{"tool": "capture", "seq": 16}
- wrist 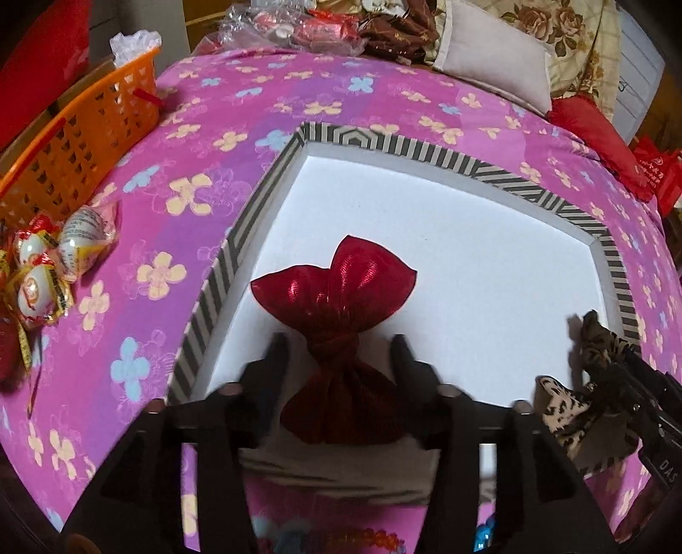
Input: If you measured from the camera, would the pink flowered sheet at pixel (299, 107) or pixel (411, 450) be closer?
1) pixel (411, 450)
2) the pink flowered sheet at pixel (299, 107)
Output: 1
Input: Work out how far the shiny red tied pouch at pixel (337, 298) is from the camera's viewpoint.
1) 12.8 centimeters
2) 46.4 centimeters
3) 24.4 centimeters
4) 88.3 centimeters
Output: 1
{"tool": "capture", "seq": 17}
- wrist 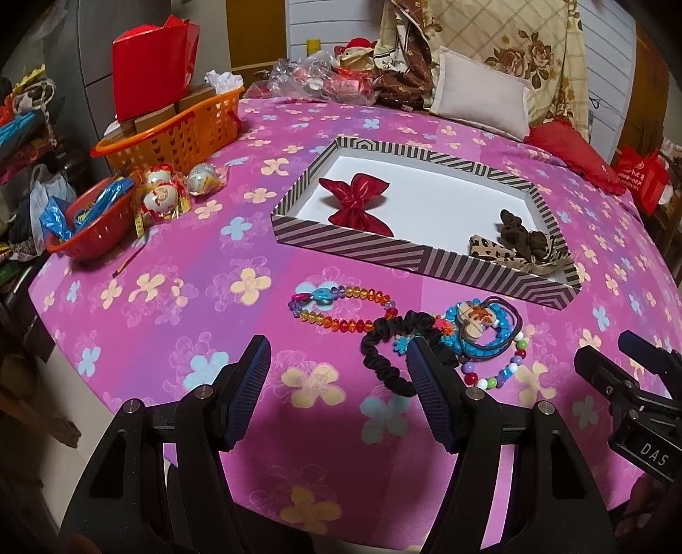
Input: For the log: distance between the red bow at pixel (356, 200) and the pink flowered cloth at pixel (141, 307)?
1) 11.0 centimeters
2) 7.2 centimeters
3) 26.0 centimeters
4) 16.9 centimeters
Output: 3
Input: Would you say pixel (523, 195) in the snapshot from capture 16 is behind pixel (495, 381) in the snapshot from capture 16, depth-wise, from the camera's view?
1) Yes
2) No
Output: 1
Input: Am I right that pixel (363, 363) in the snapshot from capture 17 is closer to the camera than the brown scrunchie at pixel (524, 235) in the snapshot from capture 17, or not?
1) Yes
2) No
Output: 1
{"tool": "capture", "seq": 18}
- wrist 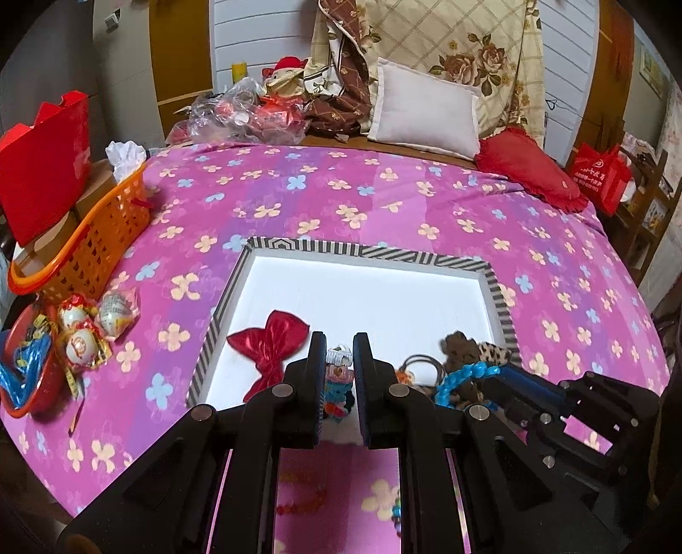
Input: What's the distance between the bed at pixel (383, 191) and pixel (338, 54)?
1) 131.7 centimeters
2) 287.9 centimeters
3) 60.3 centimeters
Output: 3
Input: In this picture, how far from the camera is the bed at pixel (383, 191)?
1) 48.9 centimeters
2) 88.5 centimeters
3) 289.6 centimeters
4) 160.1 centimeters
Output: 1
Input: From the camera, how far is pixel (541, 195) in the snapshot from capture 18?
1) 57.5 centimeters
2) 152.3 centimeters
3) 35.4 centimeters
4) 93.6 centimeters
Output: 1
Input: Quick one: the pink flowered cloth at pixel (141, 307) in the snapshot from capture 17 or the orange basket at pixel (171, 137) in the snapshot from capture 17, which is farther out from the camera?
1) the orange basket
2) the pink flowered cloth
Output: 1
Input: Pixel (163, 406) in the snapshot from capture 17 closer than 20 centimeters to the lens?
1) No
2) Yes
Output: 2
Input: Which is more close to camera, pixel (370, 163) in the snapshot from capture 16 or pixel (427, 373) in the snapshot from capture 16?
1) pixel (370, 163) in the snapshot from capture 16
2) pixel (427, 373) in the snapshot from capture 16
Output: 2
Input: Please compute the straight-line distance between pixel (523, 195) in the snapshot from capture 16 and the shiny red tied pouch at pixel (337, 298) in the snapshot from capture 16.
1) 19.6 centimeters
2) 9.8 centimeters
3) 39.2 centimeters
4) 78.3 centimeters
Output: 1
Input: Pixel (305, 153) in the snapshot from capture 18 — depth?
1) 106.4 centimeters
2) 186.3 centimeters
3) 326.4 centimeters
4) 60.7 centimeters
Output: 4
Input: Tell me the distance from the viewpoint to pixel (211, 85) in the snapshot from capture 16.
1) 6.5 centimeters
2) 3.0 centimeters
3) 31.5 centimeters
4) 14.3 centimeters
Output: 3
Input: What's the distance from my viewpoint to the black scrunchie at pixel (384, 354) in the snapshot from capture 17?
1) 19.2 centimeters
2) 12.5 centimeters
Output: 1
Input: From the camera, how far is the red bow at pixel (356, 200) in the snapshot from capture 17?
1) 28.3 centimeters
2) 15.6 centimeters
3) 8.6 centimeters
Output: 1
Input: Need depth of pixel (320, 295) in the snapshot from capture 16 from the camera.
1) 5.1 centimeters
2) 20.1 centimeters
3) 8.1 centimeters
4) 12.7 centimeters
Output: 4
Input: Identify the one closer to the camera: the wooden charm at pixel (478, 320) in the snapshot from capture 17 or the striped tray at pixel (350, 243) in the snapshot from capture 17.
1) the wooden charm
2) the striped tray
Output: 1
